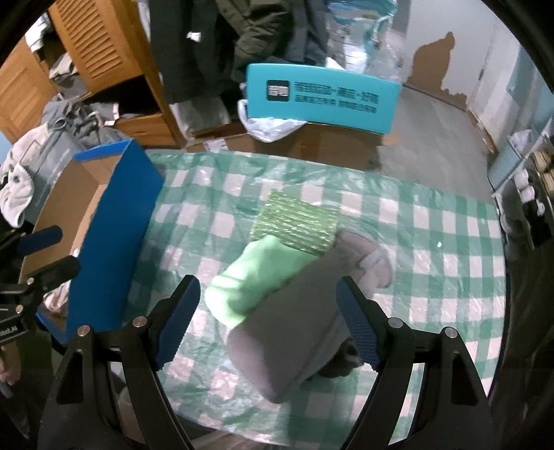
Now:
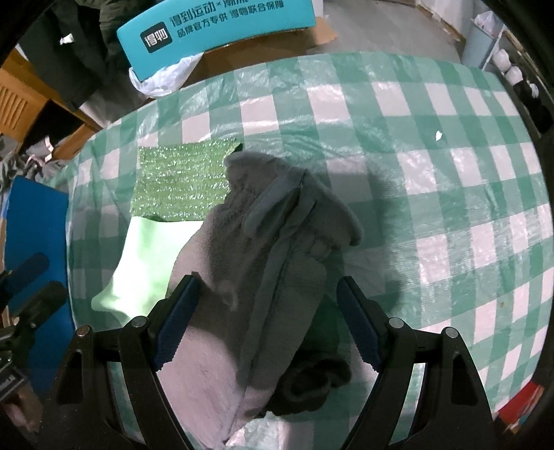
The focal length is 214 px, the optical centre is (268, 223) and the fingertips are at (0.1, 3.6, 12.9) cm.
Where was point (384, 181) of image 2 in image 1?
[403, 262]
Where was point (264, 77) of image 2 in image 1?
[361, 181]
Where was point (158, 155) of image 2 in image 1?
[286, 202]
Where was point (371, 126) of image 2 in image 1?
[405, 231]
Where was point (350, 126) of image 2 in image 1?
[395, 228]
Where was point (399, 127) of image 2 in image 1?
[419, 235]
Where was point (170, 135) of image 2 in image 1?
[292, 190]
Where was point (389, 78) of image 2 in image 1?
[424, 204]
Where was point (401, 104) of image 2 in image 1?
[425, 221]
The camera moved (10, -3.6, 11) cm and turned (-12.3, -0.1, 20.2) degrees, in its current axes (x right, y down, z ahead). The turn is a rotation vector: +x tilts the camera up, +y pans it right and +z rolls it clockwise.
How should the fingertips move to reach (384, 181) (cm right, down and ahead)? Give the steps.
Same point in image 1: (403, 262)
Lens distortion: too large to triangulate
Depth ≈ 14.0 cm
Right of the camera ≈ 8.7 cm
Down from the camera ≈ -3.2 cm
Offset = (right, down, depth) - fingertips = (8.7, -3.2, 14.0) - (0.1, 3.6, 12.9) = (8.6, -6.8, 1.1) cm
Is that point where the fingertips would close? no
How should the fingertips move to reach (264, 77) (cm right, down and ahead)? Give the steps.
Same point in image 1: (361, 181)
Lens distortion: too large to triangulate
Depth ≈ 15.7 cm
Right of the camera ≈ -0.3 cm
Down from the camera ≈ -13.0 cm
Offset = (right, down, depth) - fingertips = (-0.3, -13.0, 15.7) - (0.1, 3.6, 12.9) = (-0.4, -16.6, 2.8) cm
Is that point where the fingertips would close? no
